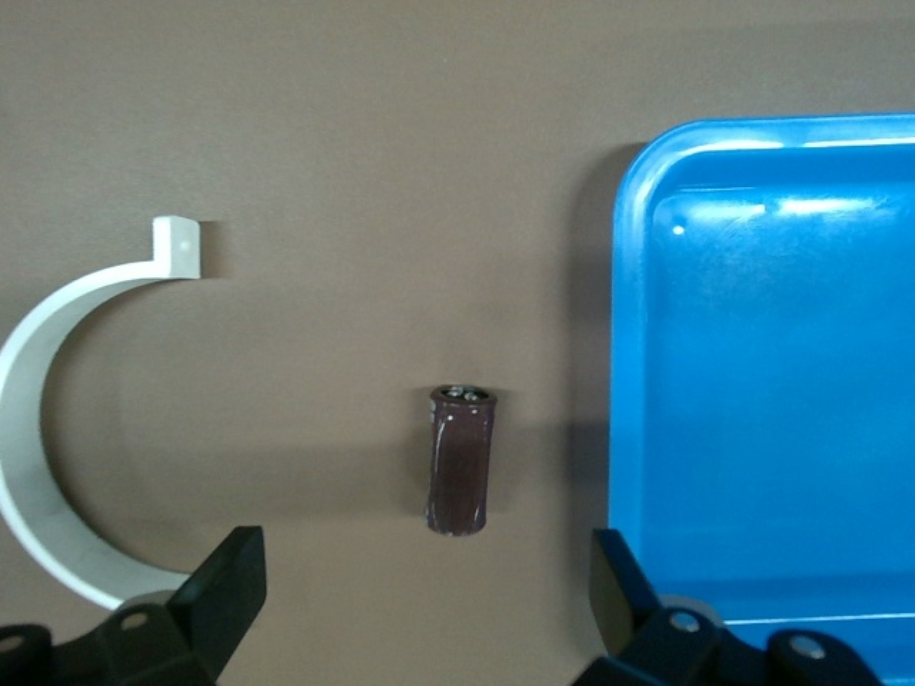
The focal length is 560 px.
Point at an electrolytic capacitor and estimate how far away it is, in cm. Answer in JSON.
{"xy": [462, 460], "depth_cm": 24.0}
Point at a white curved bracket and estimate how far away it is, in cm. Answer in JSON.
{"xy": [20, 428], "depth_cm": 24.7}
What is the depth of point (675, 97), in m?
0.238
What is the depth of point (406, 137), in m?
0.240
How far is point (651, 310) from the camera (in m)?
0.252
